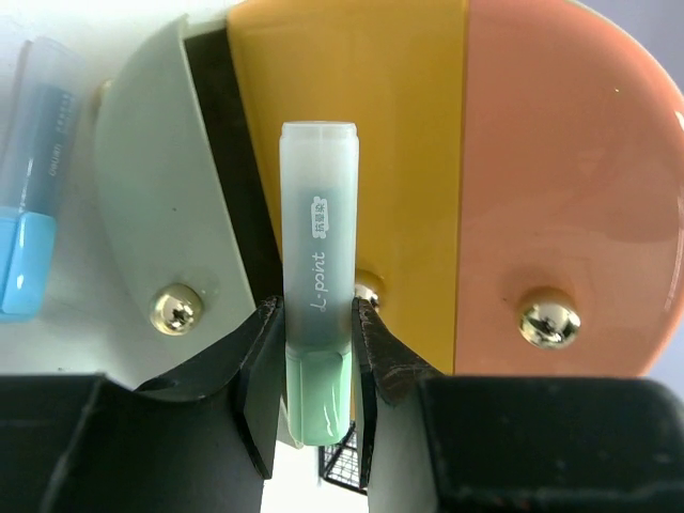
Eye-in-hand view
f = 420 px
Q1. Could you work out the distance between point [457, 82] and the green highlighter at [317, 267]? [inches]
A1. 2.7 inches

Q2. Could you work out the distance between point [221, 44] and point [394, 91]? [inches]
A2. 2.4 inches

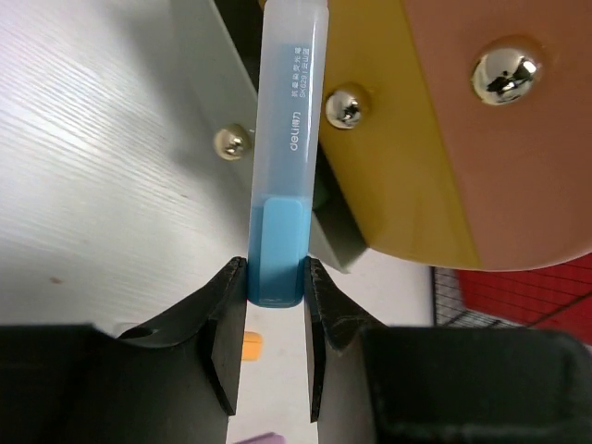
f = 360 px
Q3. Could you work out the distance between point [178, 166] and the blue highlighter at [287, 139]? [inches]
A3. 6.4 inches

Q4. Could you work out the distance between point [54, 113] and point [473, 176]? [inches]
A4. 9.5 inches

